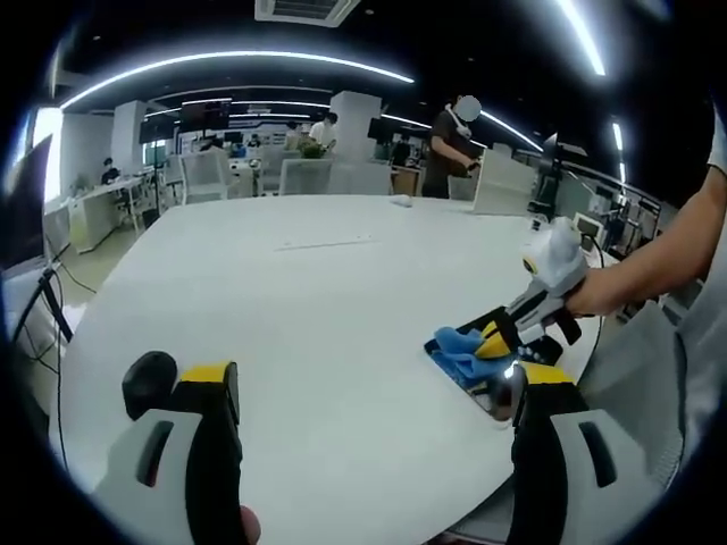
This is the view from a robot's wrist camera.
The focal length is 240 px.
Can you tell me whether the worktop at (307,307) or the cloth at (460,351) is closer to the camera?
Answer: The cloth is closer.
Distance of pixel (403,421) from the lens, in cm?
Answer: Roughly 22.6 centimeters.
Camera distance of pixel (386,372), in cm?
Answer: Approximately 29.0 centimeters.
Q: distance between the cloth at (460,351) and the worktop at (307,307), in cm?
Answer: Straight line: 25.4 centimeters.
